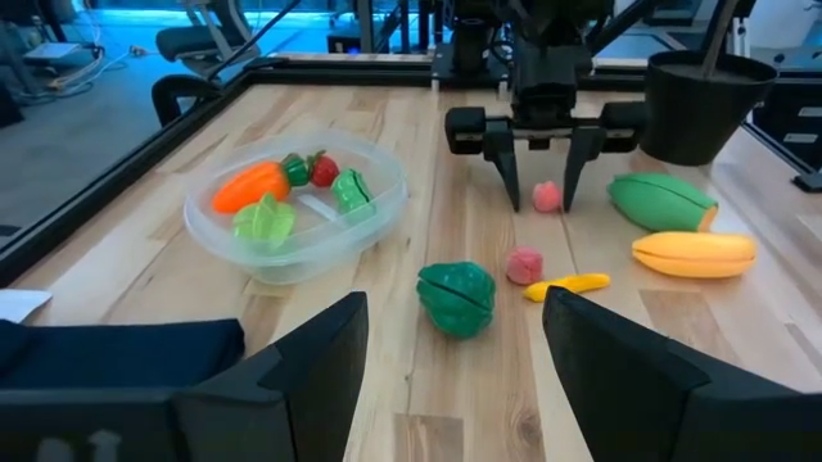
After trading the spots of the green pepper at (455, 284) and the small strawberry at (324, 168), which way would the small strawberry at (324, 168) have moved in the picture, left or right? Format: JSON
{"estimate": "right"}
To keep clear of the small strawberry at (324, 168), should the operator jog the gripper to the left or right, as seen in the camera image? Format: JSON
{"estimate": "right"}
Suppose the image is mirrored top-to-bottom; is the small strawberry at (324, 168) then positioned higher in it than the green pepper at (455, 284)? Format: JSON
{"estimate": "no"}
